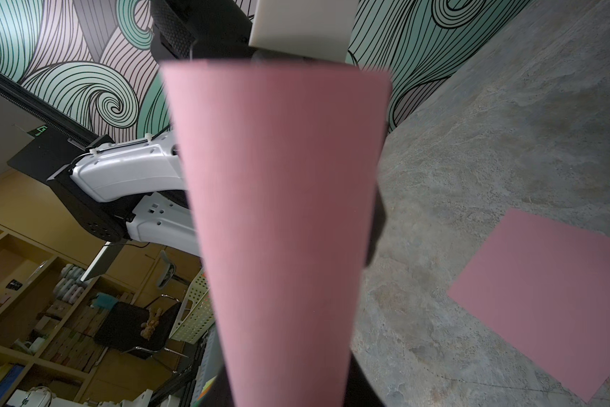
How far would my fingertips travel in a straight line to get to the paper at 539,284? Answer: 270 millimeters
